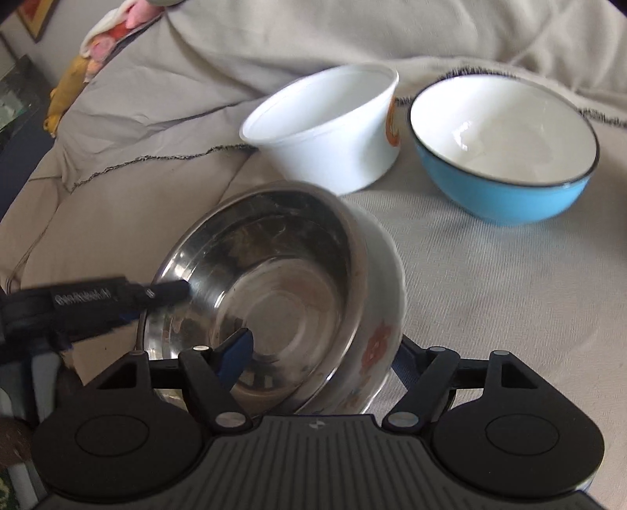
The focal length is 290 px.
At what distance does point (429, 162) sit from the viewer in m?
0.159

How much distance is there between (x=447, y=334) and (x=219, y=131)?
0.478 meters

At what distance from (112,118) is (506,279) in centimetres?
97.6

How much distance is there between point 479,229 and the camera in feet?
0.611

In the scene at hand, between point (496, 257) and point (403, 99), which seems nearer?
point (496, 257)

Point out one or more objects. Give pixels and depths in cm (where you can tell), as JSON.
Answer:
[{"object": "white flowered bowl", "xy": [382, 310], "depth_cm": 11.5}, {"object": "blue bowl", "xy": [506, 145]}, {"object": "beige cloth", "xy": [490, 294], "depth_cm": 16.2}, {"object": "steel bowl", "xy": [274, 283], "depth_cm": 17.8}, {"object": "plain white bowl", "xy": [329, 126], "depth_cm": 18.3}]

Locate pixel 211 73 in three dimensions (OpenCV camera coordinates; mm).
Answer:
(-204, -365, 447)

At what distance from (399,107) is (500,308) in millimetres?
253

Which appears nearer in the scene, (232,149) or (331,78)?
(331,78)

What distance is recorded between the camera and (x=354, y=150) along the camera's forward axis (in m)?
0.206

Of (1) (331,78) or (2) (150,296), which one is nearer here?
(2) (150,296)

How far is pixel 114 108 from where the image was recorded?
59.4 centimetres

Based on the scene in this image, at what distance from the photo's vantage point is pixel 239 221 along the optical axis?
0.175 meters

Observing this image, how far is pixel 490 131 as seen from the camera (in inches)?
7.47

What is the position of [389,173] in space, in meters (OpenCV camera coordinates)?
(0.063, -0.080, 0.244)

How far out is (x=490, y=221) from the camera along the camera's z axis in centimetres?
17.3

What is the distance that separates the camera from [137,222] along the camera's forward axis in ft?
1.314

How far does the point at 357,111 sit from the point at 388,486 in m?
0.200
